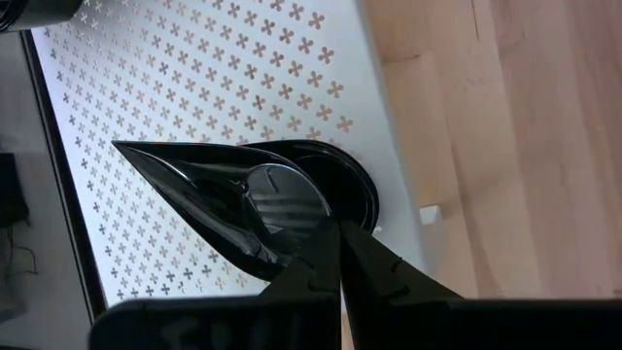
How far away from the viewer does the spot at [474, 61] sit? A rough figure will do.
25 centimetres

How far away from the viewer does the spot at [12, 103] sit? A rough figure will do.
202 centimetres

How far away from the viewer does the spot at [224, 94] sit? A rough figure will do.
17 centimetres

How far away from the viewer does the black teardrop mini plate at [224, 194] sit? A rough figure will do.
14 centimetres

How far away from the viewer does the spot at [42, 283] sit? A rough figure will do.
216 centimetres

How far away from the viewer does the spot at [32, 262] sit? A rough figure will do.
218 centimetres

